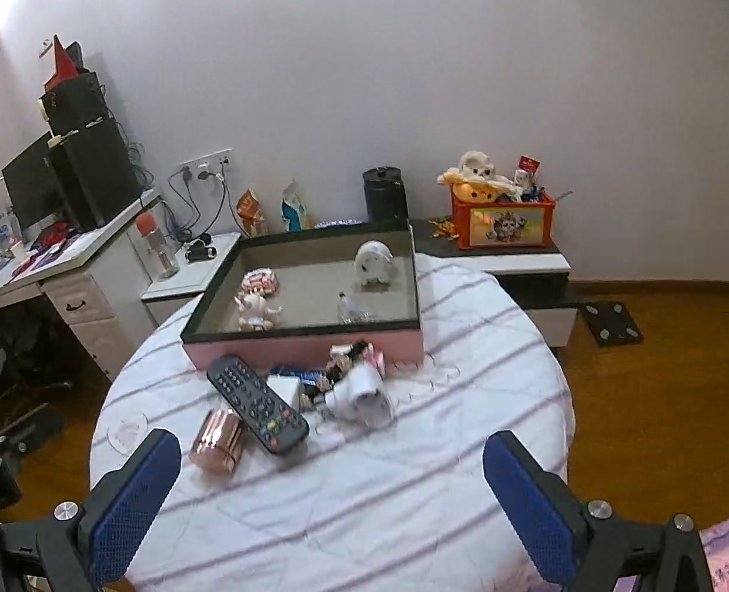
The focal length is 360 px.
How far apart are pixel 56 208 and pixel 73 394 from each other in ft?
3.139

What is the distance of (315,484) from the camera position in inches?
11.11

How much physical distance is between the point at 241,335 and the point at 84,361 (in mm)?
1904

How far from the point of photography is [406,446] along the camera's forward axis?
0.303m

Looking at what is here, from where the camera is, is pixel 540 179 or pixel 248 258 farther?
pixel 540 179

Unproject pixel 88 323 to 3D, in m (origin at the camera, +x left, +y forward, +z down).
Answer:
(0.976, 1.016, 0.073)

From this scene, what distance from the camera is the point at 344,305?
0.442 meters

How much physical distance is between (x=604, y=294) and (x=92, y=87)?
229.6 cm

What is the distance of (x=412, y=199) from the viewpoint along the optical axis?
1298 mm

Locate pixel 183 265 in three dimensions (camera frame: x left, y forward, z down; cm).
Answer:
(68.0, 124.9, -12.8)

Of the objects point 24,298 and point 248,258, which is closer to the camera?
point 248,258

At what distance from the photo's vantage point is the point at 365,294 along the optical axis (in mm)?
489

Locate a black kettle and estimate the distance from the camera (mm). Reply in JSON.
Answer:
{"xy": [385, 194], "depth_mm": 1137}

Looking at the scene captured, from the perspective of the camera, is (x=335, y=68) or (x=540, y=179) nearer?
(x=335, y=68)

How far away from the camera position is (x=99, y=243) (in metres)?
0.945

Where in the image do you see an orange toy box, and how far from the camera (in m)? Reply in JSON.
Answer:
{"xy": [501, 223], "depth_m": 1.075}

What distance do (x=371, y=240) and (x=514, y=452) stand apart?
48.2cm

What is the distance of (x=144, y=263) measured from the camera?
1.169m

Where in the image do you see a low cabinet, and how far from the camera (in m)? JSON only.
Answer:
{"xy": [507, 264], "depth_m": 1.050}

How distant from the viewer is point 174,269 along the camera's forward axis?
1214 mm
